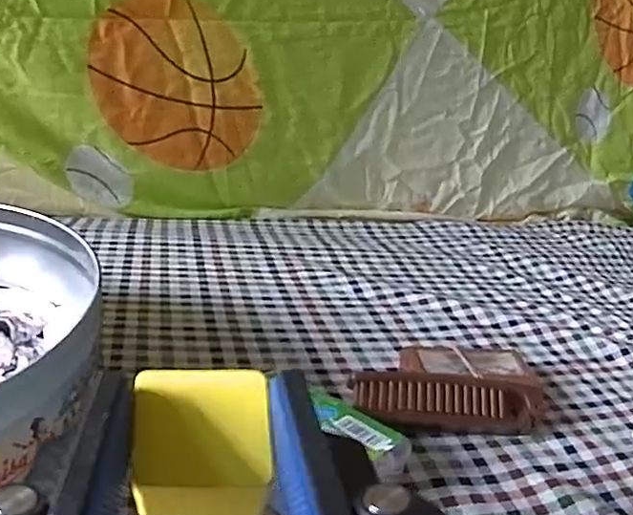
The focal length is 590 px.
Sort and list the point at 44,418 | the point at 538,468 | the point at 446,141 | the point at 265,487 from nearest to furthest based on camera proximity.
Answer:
the point at 265,487
the point at 44,418
the point at 538,468
the point at 446,141

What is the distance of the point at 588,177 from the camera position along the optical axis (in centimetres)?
65.6

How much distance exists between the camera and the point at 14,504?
0.233 feet

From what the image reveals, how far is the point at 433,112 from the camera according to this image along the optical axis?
567mm

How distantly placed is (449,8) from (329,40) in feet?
0.44

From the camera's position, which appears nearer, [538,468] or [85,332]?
[85,332]

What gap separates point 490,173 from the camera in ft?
2.02

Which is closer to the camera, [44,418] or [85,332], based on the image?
[44,418]

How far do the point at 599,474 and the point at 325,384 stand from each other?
0.495 feet

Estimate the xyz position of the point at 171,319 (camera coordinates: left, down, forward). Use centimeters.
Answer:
(8.8, 3.8, 34.8)

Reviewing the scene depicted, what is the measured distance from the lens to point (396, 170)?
1.906ft

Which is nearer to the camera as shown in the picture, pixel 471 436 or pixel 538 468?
pixel 538 468

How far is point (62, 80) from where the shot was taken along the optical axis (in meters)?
0.44

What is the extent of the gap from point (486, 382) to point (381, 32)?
36.3 centimetres

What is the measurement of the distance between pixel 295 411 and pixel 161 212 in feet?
1.48

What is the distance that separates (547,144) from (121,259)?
0.48 metres

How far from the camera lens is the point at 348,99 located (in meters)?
0.53

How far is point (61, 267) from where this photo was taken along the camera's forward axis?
0.29 meters

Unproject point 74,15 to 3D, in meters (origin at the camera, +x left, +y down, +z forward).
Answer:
(0.192, -0.201, 0.420)

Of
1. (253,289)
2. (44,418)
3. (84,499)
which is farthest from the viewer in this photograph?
(253,289)

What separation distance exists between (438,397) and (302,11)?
0.36 metres

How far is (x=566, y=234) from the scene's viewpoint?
1.974 ft

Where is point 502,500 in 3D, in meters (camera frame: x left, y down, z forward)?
(-0.083, 0.102, 0.227)
